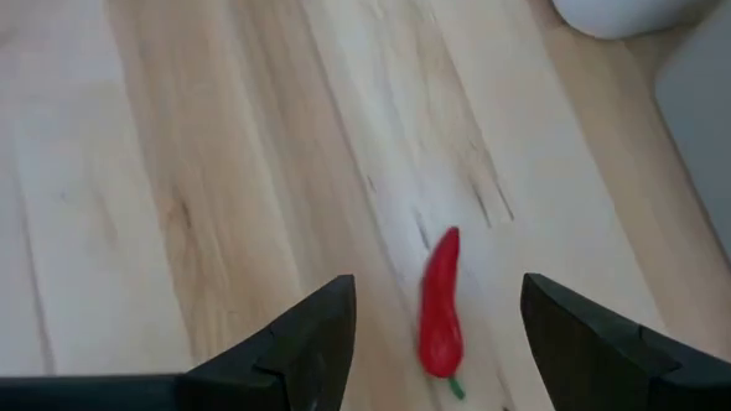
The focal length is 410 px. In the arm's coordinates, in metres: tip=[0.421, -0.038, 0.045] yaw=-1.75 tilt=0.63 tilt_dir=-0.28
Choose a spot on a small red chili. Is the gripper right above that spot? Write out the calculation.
Small red chili: pixel (439, 327)
Going straight down, the gripper lands at: (420, 305)
Offset right in the picture ≈ 0.007 m
Offset up in the picture ≈ -0.008 m
Picture right, in the arm's axes = (cos(yaw), sin(yaw)) = (cos(-1.75), sin(-1.75)) = (-0.178, -0.984)
Picture up, in the arm's axes = (-sin(yaw), cos(yaw)) = (0.984, -0.178)
Move = offset right × picture right + offset up × picture up = 0.007 × (-0.178, -0.984) + (-0.008) × (0.984, -0.178) = (-0.009, -0.005) m
New position = tip + move = (0.421, -0.038) + (-0.009, -0.005) = (0.412, -0.043) m
Length of the move = √((-0.009)² + (-0.005)²) = 0.010 m
Lined up (within 0.02 m)? 0.010 < 0.02, so yes
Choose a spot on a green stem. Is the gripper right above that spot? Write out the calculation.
Green stem: pixel (455, 385)
Going straight down, the gripper lands at: (420, 305)
Offset right in the picture ≈ 0.013 m
Offset up in the picture ≈ -0.029 m
Picture right, in the arm's axes = (cos(yaw), sin(yaw)) = (cos(-1.75), sin(-1.75)) = (-0.178, -0.984)
Picture up, in the arm's axes = (-sin(yaw), cos(yaw)) = (0.984, -0.178)
Move = offset right × picture right + offset up × picture up = 0.013 × (-0.178, -0.984) + (-0.029) × (0.984, -0.178) = (-0.031, -0.008) m
New position = tip + move = (0.421, -0.038) + (-0.031, -0.008) = (0.390, -0.046) m
Length of the move = √((-0.031)² + (-0.008)²) = 0.032 m
Lined up (within 0.02 m)? 0.032 ≥ 0.02, so no
